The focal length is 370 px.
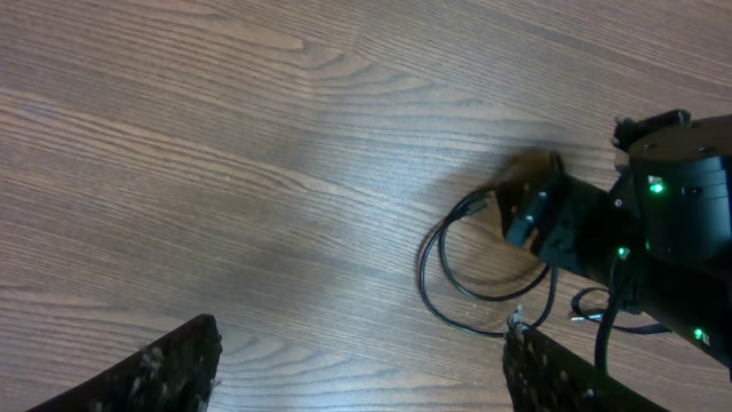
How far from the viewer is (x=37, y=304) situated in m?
0.328

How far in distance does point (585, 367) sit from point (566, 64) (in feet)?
1.321

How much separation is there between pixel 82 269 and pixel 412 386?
0.329 m

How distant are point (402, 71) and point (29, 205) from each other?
0.362m

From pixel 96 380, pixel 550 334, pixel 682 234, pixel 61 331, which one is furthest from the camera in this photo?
pixel 550 334

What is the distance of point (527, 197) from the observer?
0.294m

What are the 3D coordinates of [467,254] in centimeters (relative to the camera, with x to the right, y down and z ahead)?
(10.1, 4.8, 37.6)

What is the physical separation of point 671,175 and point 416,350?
10.68 inches

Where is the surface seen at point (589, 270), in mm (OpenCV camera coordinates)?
(163, 47, 271)

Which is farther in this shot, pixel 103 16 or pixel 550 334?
pixel 550 334

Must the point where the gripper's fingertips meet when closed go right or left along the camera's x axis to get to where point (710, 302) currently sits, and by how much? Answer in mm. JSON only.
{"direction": "right", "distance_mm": 173}

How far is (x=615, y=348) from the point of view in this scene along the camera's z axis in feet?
1.306

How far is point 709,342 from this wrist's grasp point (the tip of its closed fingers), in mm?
198

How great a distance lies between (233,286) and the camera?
349mm

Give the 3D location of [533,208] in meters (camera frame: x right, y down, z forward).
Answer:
(0.130, 0.002, 0.289)

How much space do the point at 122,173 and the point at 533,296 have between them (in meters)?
0.418

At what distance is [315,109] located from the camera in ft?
1.168

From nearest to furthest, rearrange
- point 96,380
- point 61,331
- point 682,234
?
point 96,380 → point 682,234 → point 61,331

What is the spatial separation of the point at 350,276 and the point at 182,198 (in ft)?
0.568

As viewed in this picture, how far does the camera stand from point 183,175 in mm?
342

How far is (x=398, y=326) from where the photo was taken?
369 mm

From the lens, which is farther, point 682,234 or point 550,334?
point 550,334

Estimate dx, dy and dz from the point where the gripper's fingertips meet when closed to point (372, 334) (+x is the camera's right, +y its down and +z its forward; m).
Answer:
(0.006, 0.092, 0.270)

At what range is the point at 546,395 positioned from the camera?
0.076 m

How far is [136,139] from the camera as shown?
0.337 m

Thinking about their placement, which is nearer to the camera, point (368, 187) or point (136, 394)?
point (136, 394)

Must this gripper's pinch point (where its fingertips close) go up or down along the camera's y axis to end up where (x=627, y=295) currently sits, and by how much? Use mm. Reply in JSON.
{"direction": "down", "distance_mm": 22}
